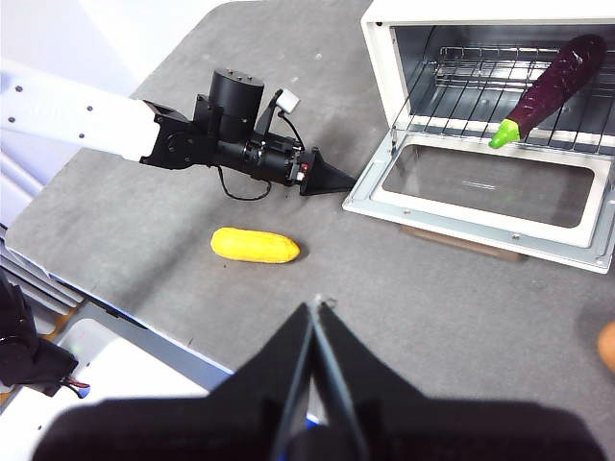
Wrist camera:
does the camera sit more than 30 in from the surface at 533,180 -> No
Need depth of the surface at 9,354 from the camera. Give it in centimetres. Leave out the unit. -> 48.2
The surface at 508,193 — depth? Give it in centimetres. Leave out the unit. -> 53.0
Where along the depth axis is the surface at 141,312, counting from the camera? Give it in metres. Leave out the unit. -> 0.613
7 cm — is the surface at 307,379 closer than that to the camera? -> No
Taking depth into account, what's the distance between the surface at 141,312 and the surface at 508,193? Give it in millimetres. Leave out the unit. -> 513
